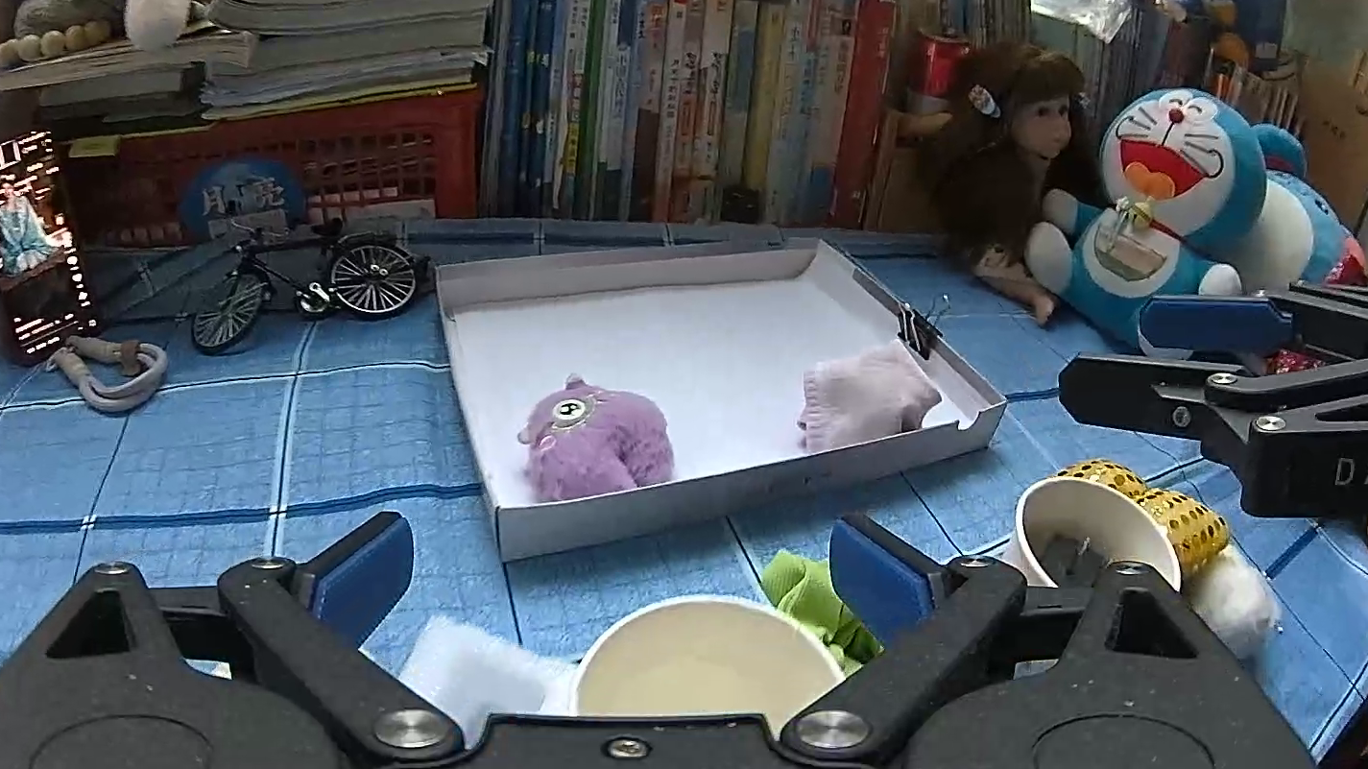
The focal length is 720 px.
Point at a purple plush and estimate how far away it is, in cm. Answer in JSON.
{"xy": [598, 442], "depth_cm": 33.4}
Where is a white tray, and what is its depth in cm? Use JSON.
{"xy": [968, 430], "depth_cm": 37.3}
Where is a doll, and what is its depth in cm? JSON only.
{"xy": [1011, 166], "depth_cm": 56.0}
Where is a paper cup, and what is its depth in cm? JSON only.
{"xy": [708, 660], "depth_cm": 19.6}
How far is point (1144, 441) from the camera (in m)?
0.41
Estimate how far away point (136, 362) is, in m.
0.38
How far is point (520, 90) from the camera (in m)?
0.52
